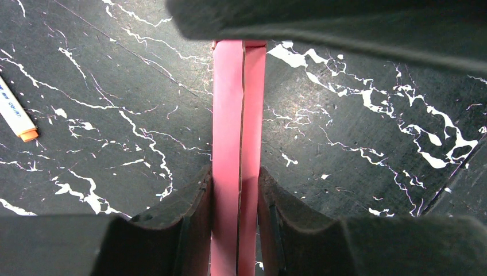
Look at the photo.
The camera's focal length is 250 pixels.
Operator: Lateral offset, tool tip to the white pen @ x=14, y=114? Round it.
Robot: Left by 16 centimeters
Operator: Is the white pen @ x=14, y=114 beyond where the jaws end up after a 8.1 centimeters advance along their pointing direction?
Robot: Nope
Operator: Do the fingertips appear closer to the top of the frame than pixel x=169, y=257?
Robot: Yep
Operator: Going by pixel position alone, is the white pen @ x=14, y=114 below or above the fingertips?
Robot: Above
